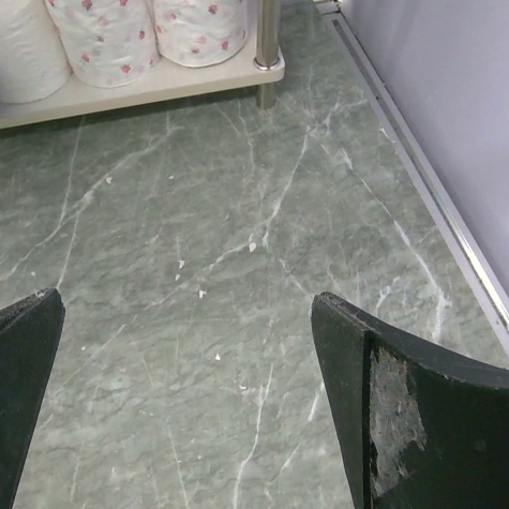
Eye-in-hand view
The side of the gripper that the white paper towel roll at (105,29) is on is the left.
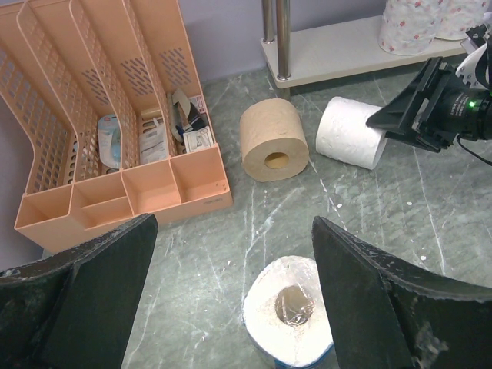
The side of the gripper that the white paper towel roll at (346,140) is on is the right.
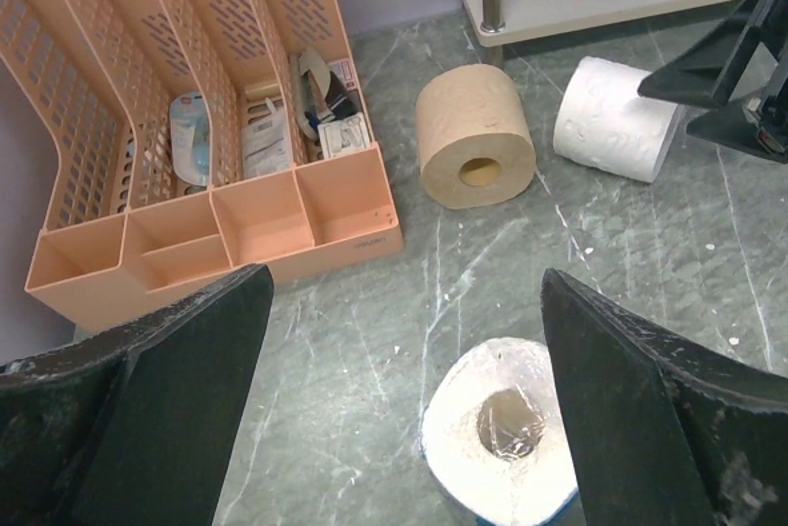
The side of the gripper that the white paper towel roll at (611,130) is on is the right.
